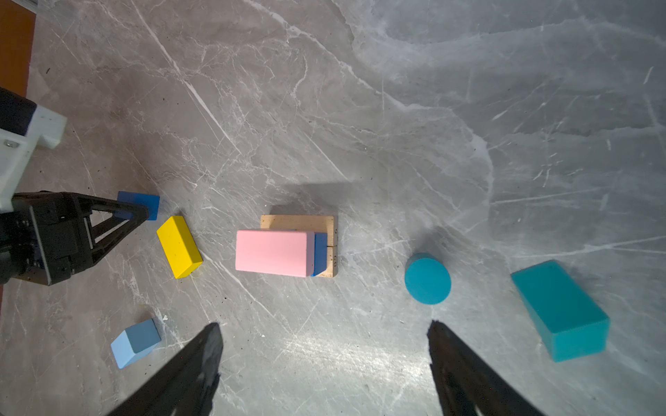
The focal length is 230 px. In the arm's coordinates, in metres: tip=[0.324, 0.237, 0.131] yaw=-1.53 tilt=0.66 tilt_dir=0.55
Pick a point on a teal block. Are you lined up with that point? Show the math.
Teal block: at (560, 310)
Spot straight below the gripper: (370, 277)
Gap right in the picture ≈ 0.120 m
Gap up in the picture ≈ -0.008 m
Picture right, in the arm's axes = (cos(yaw), sin(yaw)) = (cos(-1.53), sin(-1.53)) = (0.041, -0.999)
Picture up, in the arm's axes = (-sin(yaw), cos(yaw)) = (0.999, 0.041)
Move = gap right · picture right + gap up · picture up = 0.120 · (0.041, -0.999) + (-0.008) · (0.999, 0.041) = (-0.003, -0.120) m
Goal = tip + move = (0.324, 0.237) + (-0.003, -0.120) = (0.321, 0.117) m
Distance to move = √((-0.003)² + (-0.120)²) = 0.120 m
Lined up (within 0.02 m)? 0.120 ≥ 0.02, so no
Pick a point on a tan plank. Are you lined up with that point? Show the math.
Tan plank: at (298, 222)
Spot straight below the gripper: (370, 277)
Gap right in the picture ≈ -0.062 m
Gap up in the picture ≈ 0.045 m
Picture right, in the arm's axes = (cos(yaw), sin(yaw)) = (cos(-1.53), sin(-1.53)) = (0.041, -0.999)
Picture up, in the arm's axes = (-sin(yaw), cos(yaw)) = (0.999, 0.041)
Move = gap right · picture right + gap up · picture up = -0.062 · (0.041, -0.999) + 0.045 · (0.999, 0.041) = (0.042, 0.064) m
Goal = tip + move = (0.324, 0.237) + (0.042, 0.064) = (0.366, 0.301) m
Distance to move = √(0.042² + 0.064²) = 0.077 m
Lined up (within 0.02 m)? 0.077 ≥ 0.02, so no
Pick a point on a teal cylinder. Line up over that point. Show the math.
Teal cylinder: at (427, 278)
Spot straight below the gripper: (370, 277)
Gap right in the picture ≈ 0.044 m
Gap up in the picture ≈ 0.007 m
Picture right, in the arm's axes = (cos(yaw), sin(yaw)) = (cos(-1.53), sin(-1.53)) = (0.041, -0.999)
Picture up, in the arm's axes = (-sin(yaw), cos(yaw)) = (0.999, 0.041)
Move = gap right · picture right + gap up · picture up = 0.044 · (0.041, -0.999) + 0.007 · (0.999, 0.041) = (0.009, -0.044) m
Goal = tip + move = (0.324, 0.237) + (0.009, -0.044) = (0.333, 0.193) m
Distance to move = √(0.009² + (-0.044)²) = 0.045 m
Lined up before moving (within 0.02 m)? 0.045 ≥ 0.02, so no
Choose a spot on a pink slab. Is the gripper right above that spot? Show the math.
Pink slab: at (274, 252)
Spot straight below the gripper: (370, 277)
Gap right in the picture ≈ -0.059 m
Gap up in the picture ≈ 0.023 m
Picture right, in the arm's axes = (cos(yaw), sin(yaw)) = (cos(-1.53), sin(-1.53)) = (0.041, -0.999)
Picture up, in the arm's axes = (-sin(yaw), cos(yaw)) = (0.999, 0.041)
Move = gap right · picture right + gap up · picture up = -0.059 · (0.041, -0.999) + 0.023 · (0.999, 0.041) = (0.021, 0.060) m
Goal = tip + move = (0.324, 0.237) + (0.021, 0.060) = (0.345, 0.297) m
Distance to move = √(0.021² + 0.060²) = 0.064 m
Lined up (within 0.02 m)? 0.064 ≥ 0.02, so no
